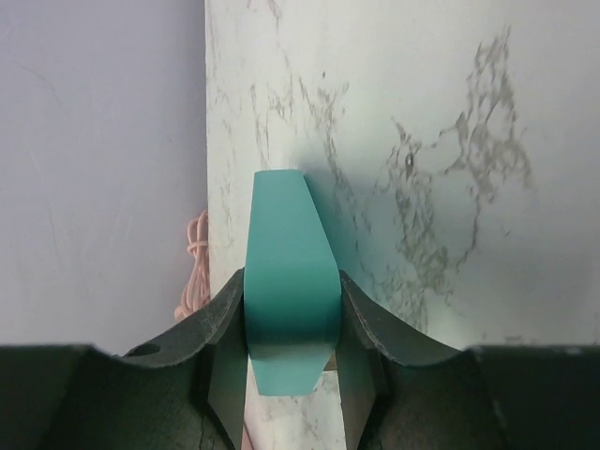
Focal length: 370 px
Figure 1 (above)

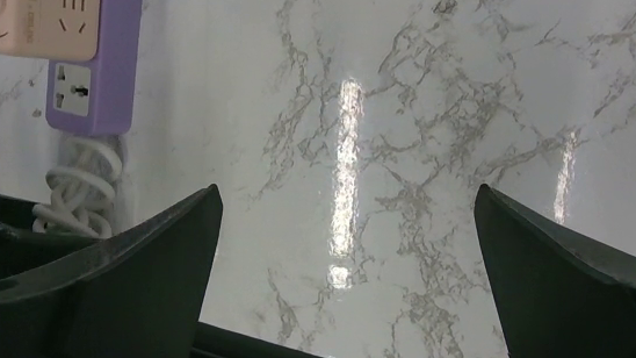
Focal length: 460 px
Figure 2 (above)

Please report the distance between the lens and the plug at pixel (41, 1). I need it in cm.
25.8cm
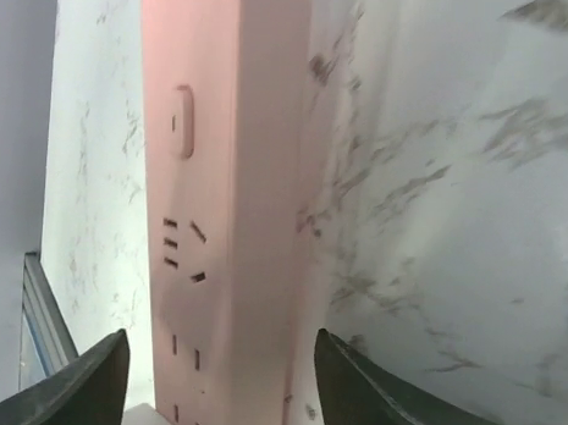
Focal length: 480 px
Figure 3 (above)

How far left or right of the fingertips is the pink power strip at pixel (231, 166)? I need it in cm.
0.3cm to the right
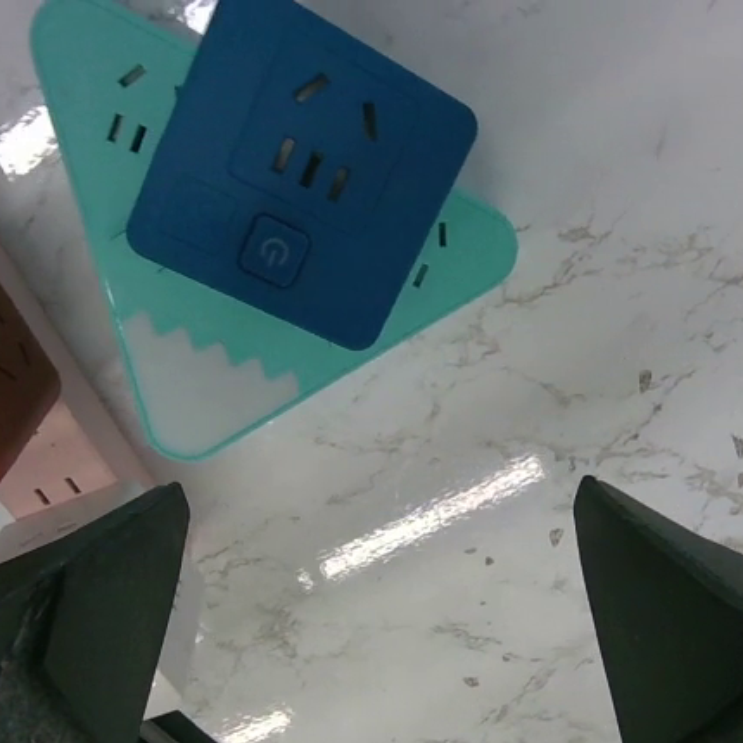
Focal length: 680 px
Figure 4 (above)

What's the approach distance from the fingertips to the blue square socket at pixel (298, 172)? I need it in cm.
4.8cm
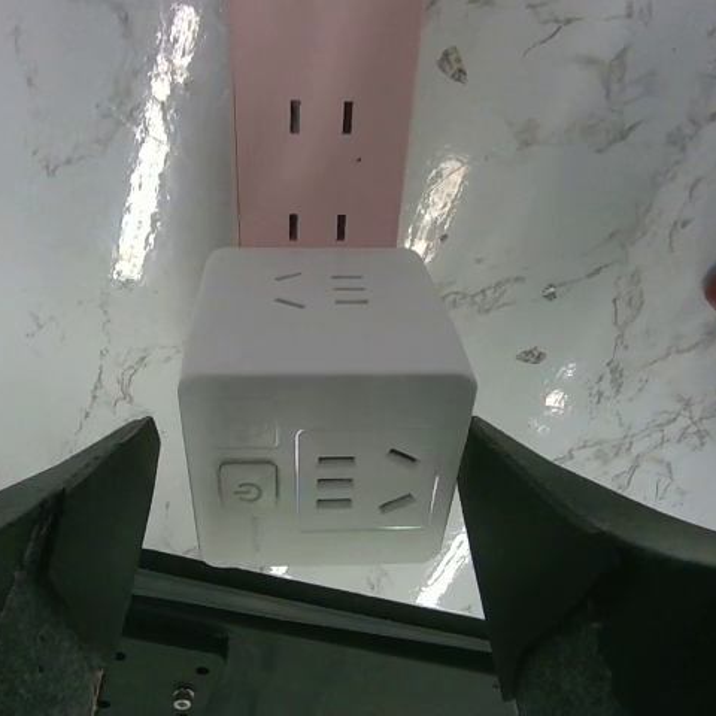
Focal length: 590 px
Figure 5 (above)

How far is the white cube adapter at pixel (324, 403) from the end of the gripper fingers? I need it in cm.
3.8cm
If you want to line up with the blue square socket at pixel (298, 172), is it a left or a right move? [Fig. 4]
left
